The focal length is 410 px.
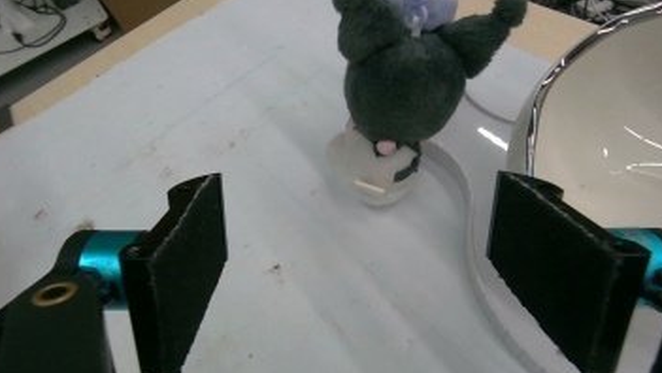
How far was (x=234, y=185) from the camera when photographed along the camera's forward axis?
0.291m

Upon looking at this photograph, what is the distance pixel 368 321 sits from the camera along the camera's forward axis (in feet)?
0.721

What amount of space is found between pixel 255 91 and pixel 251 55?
5.1 cm

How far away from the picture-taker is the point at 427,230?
0.242 m

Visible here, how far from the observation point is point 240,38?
0.396 metres

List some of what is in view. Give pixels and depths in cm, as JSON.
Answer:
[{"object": "plush toy", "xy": [406, 63], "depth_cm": 19.1}, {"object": "bowl", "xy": [632, 136], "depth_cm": 20.6}]

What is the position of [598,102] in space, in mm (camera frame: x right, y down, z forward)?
(125, -39, 195)

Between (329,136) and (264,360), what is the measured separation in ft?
0.516

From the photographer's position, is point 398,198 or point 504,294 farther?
point 398,198

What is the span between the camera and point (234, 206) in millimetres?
281

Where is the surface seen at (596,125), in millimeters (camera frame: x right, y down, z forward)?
(128, -30, 202)

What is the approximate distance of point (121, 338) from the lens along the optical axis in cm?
24.1

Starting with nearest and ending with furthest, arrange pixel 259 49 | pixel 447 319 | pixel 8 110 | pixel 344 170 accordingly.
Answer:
pixel 447 319 → pixel 344 170 → pixel 259 49 → pixel 8 110

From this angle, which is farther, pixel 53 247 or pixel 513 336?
pixel 53 247

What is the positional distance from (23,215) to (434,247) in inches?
12.41

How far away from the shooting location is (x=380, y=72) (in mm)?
194

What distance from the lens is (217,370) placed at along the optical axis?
0.220 m

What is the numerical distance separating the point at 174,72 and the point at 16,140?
6.39 inches
